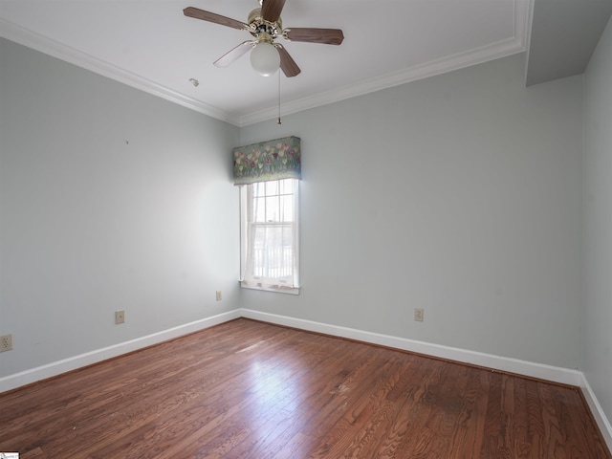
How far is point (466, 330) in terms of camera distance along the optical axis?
2682mm

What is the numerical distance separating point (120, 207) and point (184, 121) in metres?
1.21

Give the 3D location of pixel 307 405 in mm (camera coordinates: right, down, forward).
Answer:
(9, 1158, 2080)

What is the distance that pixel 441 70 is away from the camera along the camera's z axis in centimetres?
279

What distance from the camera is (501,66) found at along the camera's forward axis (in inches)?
100

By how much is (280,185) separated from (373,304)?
1.75 m

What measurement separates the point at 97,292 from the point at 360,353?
2434 millimetres

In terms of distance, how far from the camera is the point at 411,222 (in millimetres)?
2939

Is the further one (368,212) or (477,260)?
(368,212)

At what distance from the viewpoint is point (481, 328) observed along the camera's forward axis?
103 inches

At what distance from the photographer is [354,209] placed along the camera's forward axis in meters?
3.28

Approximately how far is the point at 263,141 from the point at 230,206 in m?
0.92

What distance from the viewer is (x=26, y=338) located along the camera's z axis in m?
2.38

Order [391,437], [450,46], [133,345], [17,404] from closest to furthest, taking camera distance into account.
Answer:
[391,437], [17,404], [450,46], [133,345]

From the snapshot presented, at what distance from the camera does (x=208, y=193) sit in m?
3.81

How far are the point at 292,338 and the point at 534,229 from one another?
94.7 inches

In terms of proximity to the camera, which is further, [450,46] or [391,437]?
[450,46]

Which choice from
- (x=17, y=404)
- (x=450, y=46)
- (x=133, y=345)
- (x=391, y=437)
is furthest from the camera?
(x=133, y=345)

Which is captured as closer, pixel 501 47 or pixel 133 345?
pixel 501 47

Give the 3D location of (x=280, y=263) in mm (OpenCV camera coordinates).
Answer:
(-306, 410, 3832)

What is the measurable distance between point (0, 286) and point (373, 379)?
9.21 ft

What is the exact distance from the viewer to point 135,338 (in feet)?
10.0

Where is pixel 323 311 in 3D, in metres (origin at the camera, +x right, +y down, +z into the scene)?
(0.20, 0.90, 3.50)
